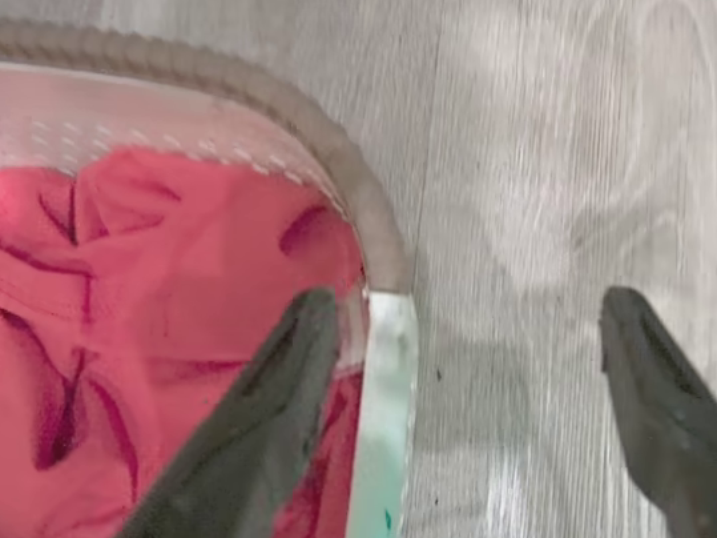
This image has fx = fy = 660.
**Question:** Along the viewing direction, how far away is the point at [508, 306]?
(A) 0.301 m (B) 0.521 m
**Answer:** (A) 0.301 m

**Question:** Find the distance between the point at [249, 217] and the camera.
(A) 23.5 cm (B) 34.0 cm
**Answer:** (A) 23.5 cm

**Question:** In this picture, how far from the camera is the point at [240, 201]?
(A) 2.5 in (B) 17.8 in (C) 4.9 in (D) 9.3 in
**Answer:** (D) 9.3 in

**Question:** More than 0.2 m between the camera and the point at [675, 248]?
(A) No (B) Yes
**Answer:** (B) Yes

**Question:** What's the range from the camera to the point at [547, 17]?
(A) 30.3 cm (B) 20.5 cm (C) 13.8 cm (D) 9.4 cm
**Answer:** (A) 30.3 cm

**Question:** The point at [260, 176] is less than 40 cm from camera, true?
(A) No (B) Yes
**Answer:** (B) Yes

